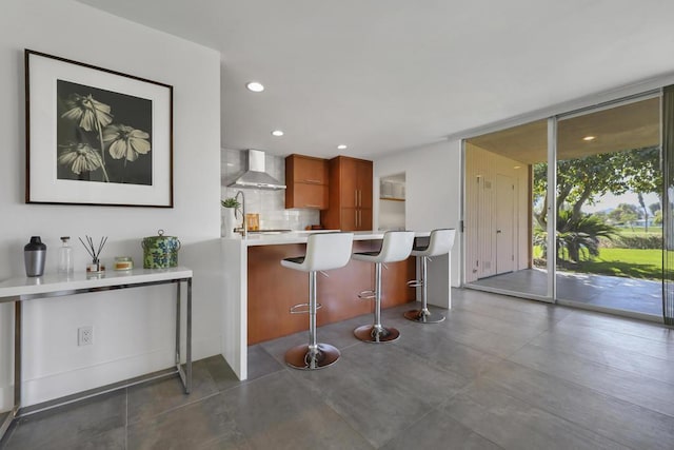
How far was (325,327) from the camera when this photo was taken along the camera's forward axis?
8.75ft

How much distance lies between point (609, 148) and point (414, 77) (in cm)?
245

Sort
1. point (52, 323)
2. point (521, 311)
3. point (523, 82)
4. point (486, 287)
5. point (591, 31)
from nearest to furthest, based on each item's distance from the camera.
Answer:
point (52, 323)
point (591, 31)
point (523, 82)
point (521, 311)
point (486, 287)

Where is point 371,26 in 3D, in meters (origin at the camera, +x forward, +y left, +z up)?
(1.88, -0.23, 1.34)

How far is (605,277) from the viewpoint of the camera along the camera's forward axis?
3.22 metres

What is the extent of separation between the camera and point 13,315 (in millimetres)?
1509

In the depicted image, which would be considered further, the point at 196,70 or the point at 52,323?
the point at 196,70

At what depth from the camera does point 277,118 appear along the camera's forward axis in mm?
3516

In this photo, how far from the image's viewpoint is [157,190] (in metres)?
1.87

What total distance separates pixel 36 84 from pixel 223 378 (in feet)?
6.57

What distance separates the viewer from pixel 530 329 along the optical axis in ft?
8.51

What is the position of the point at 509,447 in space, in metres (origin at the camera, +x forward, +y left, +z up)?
(1.22, -0.76, -0.98)

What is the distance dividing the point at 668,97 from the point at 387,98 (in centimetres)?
258

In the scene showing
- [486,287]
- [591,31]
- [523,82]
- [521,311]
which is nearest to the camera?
[591,31]

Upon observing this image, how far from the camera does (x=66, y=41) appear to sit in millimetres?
1629

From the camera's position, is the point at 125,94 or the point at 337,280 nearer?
the point at 125,94

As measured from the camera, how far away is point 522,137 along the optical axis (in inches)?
161

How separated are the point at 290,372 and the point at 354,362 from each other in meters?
0.46

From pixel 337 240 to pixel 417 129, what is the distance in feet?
9.08

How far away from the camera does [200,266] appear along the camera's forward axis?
2041mm

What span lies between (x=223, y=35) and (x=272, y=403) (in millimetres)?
2404

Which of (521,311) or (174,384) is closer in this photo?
(174,384)

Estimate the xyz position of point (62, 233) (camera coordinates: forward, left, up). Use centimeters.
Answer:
(161, 159, -5)
